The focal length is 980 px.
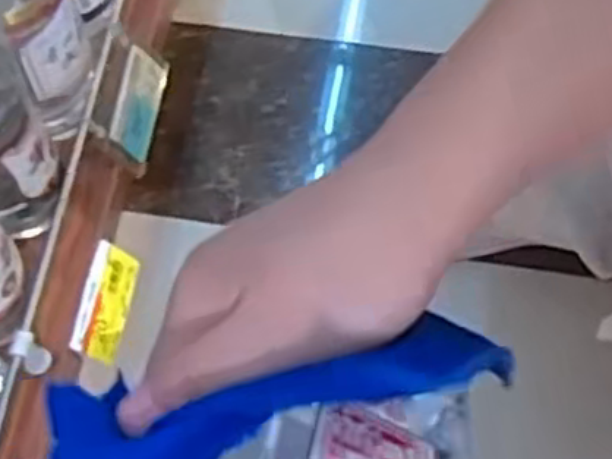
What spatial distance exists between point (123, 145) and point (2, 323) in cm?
16.7

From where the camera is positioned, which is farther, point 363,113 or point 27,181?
point 363,113

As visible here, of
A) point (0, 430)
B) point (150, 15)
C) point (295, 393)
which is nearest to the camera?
point (295, 393)

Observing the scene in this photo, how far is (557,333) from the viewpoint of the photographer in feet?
2.719

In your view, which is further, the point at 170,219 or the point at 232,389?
the point at 170,219

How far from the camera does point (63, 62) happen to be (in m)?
0.651

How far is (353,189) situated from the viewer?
11.74 inches

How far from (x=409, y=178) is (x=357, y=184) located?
0.016 meters

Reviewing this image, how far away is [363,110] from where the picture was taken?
904 mm

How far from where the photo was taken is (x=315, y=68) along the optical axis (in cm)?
92.8

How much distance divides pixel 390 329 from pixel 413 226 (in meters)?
0.031

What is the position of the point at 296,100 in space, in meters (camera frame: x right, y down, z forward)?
(-0.009, -0.120, 0.919)

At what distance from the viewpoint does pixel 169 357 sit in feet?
0.975

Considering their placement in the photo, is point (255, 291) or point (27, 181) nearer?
point (255, 291)

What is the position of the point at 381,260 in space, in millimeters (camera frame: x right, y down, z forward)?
(22, 9, 286)

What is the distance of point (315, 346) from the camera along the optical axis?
0.915 feet

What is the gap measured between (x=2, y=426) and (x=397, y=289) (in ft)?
1.414

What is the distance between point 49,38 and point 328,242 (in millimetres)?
404

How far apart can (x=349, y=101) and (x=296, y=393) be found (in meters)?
0.661

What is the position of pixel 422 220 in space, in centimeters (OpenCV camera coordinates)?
(3.4, -0.3, 28.9)

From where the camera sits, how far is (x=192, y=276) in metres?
0.312

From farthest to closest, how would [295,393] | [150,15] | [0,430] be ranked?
[150,15] > [0,430] > [295,393]

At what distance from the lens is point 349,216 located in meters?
0.291
